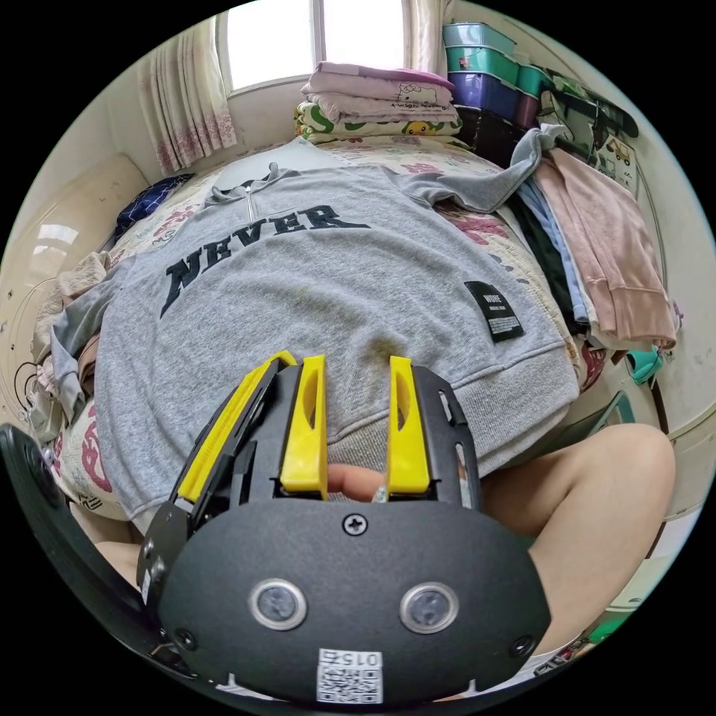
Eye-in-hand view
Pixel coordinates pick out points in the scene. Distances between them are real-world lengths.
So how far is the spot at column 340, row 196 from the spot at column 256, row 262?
roughly 27.0 cm

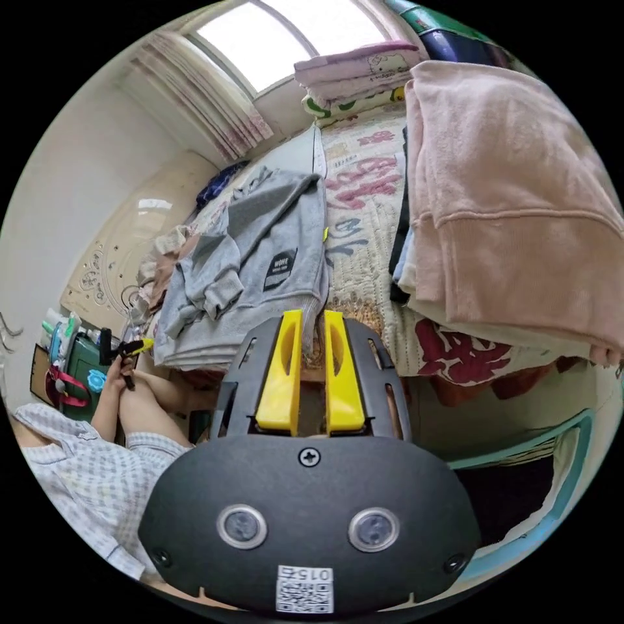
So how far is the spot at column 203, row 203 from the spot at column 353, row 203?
roughly 194.1 cm

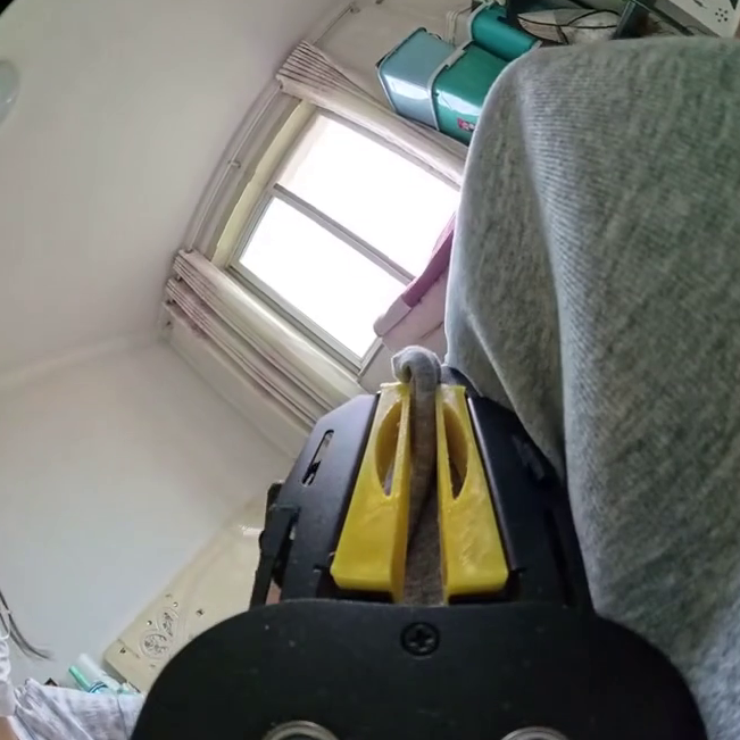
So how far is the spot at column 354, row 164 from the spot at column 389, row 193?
roughly 42.1 cm

